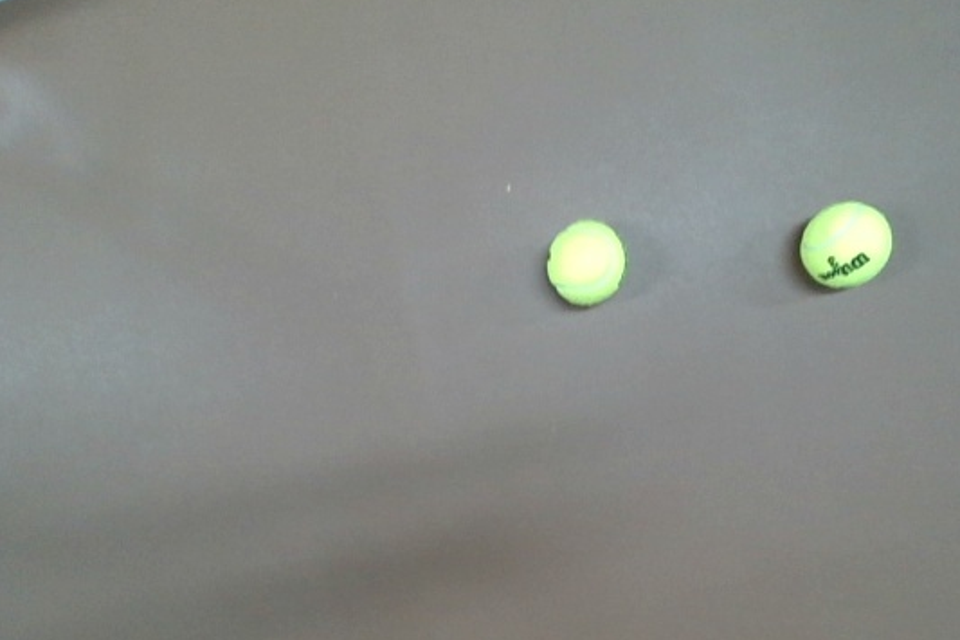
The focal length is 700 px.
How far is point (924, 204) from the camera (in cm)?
59.1
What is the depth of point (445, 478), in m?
0.654
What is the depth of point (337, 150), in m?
0.618
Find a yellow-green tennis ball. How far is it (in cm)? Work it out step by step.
Pixel: (847, 244)
Edges: (845, 202), (845, 287)
Size in pixels = 287 - 202 = 85 px
Physical size: about 6.7 cm
Distance from the camera = focal length * physical size / size in pixels = 700 * 6.7 / 85 = 55.2 cm
